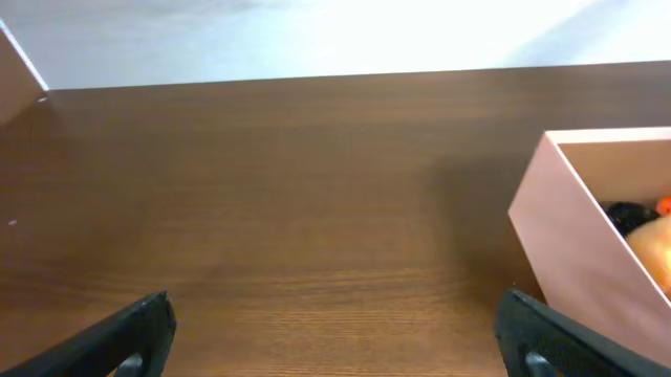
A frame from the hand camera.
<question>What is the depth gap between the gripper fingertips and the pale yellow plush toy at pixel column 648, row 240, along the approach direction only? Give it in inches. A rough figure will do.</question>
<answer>6in.</answer>
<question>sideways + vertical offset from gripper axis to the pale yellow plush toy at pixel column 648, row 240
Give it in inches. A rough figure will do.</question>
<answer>9in to the right, then 3in down.</answer>
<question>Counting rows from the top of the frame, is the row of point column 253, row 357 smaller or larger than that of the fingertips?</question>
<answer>Larger.</answer>
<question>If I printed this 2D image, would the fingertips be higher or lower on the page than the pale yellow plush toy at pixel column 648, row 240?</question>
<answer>Lower.</answer>
